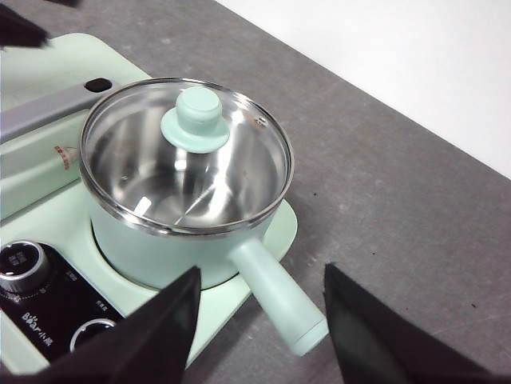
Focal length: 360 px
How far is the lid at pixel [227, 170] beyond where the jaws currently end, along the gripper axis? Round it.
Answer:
18 centimetres
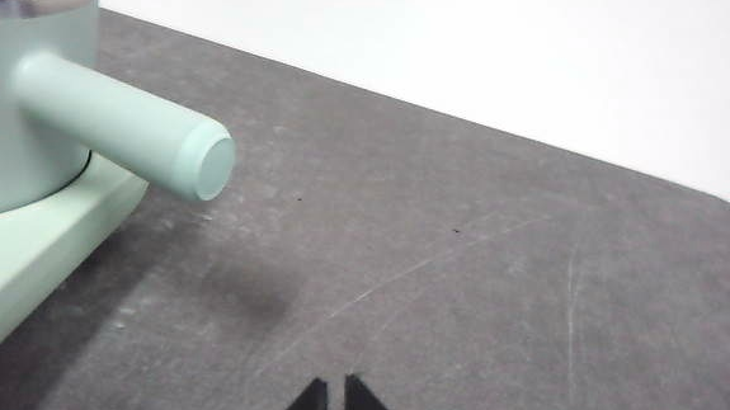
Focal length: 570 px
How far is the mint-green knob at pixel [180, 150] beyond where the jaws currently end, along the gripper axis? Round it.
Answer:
10 centimetres
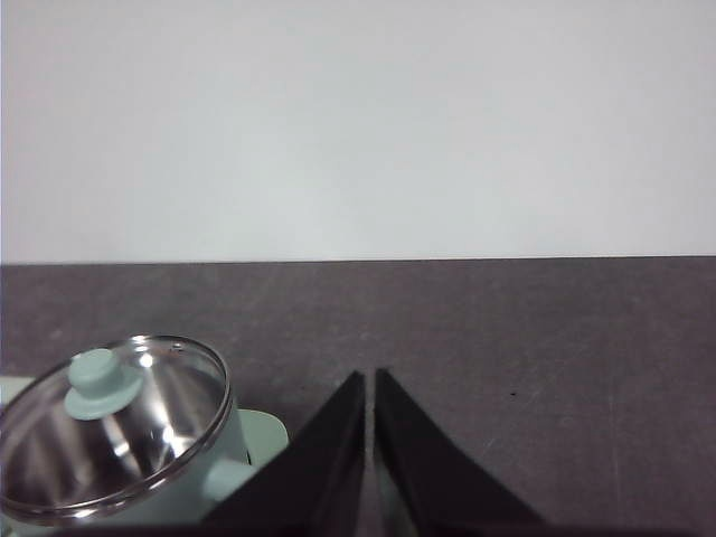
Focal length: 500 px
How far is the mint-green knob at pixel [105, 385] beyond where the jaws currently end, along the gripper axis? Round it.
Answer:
17 centimetres
